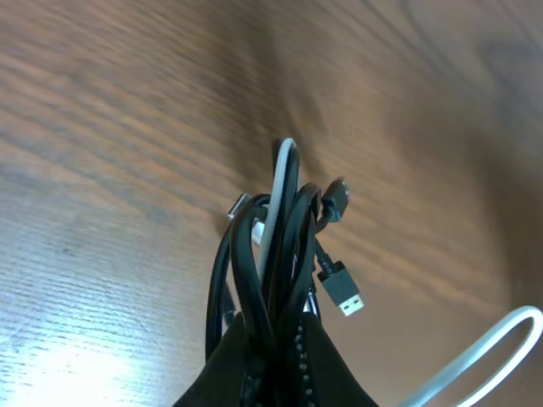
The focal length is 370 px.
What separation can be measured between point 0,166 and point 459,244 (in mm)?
381

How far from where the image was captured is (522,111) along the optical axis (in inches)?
14.79

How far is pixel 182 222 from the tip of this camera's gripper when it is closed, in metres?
0.176

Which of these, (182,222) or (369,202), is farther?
(369,202)

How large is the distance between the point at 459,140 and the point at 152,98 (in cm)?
27.9

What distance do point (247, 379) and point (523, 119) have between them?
1.398 feet

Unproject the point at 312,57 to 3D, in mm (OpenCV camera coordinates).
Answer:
(32, -113, 282)

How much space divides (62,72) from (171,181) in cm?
9.1

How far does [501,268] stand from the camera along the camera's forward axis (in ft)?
1.273

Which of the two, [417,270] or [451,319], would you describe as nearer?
[417,270]

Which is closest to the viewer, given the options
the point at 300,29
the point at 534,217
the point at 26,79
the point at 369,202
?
the point at 26,79

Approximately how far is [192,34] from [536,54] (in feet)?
1.168

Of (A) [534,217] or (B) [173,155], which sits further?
(A) [534,217]

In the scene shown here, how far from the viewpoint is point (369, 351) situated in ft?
1.090

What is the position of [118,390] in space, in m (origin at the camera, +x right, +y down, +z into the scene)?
(-0.106, 0.130, 0.254)

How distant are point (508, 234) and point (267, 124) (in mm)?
295

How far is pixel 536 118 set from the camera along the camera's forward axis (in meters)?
0.385

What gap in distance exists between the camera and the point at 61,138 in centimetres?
22.6

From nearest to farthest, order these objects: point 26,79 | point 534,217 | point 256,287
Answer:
point 256,287
point 26,79
point 534,217

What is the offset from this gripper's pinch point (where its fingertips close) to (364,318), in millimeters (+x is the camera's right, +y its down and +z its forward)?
(83, 69, 231)

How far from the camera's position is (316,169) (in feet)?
0.961

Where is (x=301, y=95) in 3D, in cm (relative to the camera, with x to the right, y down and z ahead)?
(2.3, -8.3, 28.2)

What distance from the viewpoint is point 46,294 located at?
232mm

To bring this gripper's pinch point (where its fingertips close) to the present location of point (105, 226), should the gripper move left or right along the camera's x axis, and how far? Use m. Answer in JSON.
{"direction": "left", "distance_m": 0.109}

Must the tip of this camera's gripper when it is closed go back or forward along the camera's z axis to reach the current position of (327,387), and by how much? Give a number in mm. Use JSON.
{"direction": "back", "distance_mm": 35}

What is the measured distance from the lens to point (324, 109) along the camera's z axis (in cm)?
29.0

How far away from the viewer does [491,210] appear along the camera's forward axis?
373 millimetres
